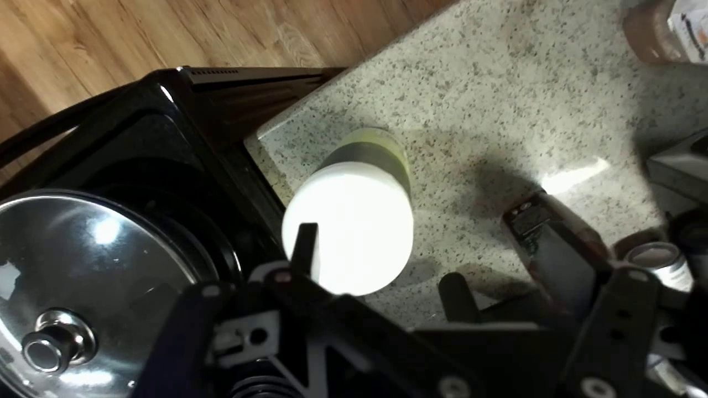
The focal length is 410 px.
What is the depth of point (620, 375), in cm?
7.2
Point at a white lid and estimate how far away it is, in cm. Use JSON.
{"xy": [354, 226], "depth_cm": 25.3}
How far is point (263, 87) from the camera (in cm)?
63.9
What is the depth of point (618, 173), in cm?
43.2
